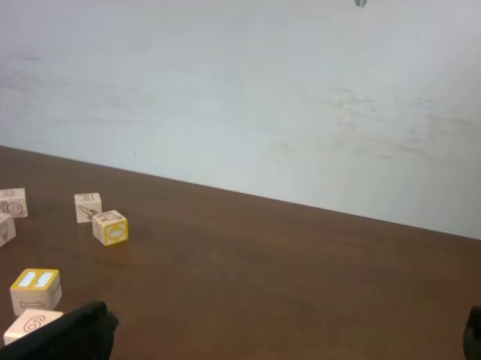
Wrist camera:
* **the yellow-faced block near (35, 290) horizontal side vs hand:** left
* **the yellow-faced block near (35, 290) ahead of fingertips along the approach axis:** 18.2 cm
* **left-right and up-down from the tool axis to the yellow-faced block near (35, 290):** left by 22.4 cm and down by 14.6 cm
